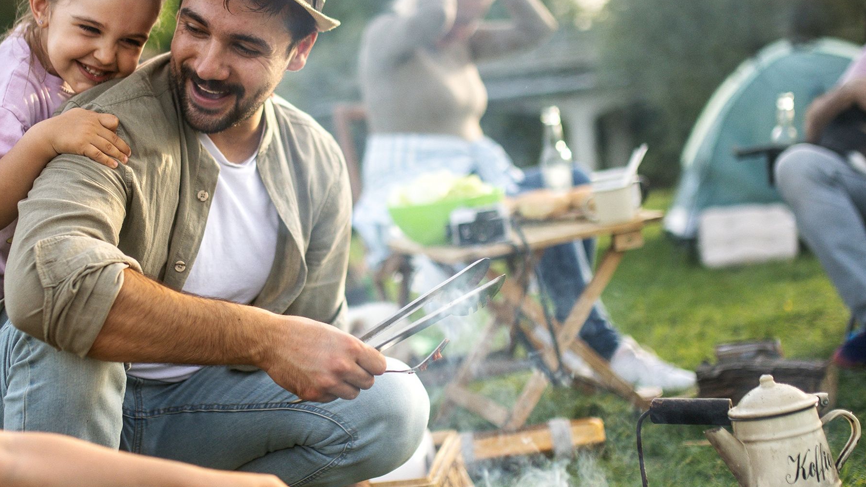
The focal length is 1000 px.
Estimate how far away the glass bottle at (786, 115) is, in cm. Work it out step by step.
Edge pixels: (791, 92), (782, 146)
True size ≈ 29.0 cm
Size in pixels = √((791 - 782)² + (146 - 92)²) = 55 px
Depth = focal length · true size / size in pixels = 1000 · 29.0 / 55 = 527.3 cm
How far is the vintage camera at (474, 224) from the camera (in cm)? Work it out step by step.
Edge pixels: (448, 228), (505, 222)
True size ≈ 24.3 cm
Size in pixels = √((505 - 448)² + (228 - 222)²) = 57 px
Depth = focal length · true size / size in pixels = 1000 · 24.3 / 57 = 426.3 cm
